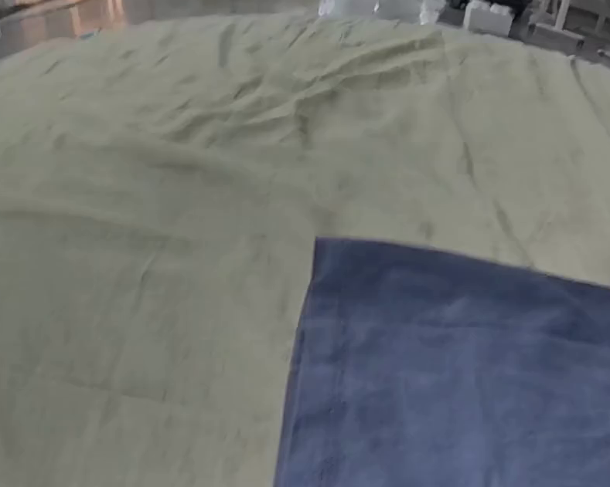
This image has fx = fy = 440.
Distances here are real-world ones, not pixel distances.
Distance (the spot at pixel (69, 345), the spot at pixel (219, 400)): 3.7 inches
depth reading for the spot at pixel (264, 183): 12.3 inches
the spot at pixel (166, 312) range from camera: 8.8 inches
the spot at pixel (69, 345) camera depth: 8.3 inches
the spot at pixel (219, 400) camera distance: 7.2 inches
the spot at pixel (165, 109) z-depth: 16.6 inches
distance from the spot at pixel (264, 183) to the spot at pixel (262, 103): 5.7 inches
